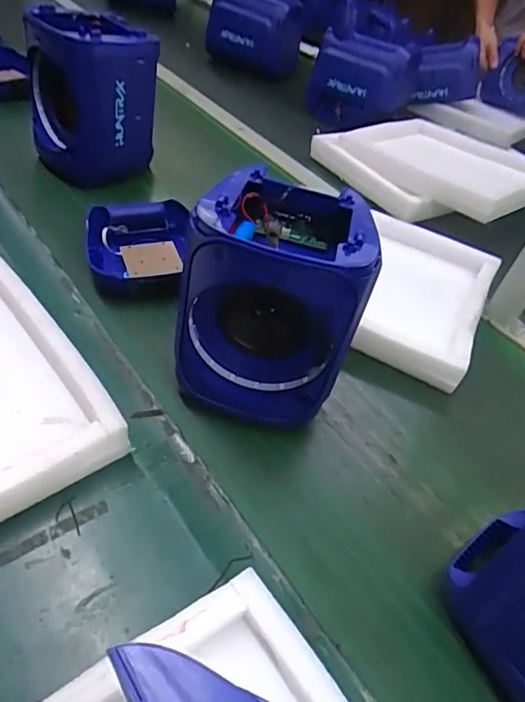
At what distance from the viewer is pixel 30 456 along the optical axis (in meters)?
0.435

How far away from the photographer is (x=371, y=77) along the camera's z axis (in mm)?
1225

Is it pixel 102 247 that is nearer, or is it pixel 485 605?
pixel 485 605

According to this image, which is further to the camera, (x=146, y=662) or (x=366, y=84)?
(x=366, y=84)

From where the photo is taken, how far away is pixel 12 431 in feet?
1.540

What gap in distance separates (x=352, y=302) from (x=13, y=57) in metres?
1.024

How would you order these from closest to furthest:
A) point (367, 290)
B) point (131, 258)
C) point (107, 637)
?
point (107, 637) < point (367, 290) < point (131, 258)

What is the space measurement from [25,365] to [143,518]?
0.204 meters

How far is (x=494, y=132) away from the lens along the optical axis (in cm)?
143.4

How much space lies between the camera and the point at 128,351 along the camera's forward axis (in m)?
0.636

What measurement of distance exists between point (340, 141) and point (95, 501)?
0.928 metres

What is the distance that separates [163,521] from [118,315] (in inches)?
11.80

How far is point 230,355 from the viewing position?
54.0cm

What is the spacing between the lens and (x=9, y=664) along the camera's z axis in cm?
36.2

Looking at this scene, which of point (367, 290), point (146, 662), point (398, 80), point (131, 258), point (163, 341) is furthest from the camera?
point (398, 80)

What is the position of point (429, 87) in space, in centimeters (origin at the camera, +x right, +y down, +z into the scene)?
(44.2, -69.5, 136.3)

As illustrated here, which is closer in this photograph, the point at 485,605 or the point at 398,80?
the point at 485,605

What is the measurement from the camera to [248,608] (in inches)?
14.66

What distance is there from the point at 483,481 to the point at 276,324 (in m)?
0.327

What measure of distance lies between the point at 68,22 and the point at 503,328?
30.08 inches

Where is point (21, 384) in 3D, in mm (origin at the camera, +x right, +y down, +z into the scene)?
(-240, 34, 511)

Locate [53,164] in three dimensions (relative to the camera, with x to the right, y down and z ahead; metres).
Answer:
(-0.355, -0.316, 0.873)

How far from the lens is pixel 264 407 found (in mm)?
548
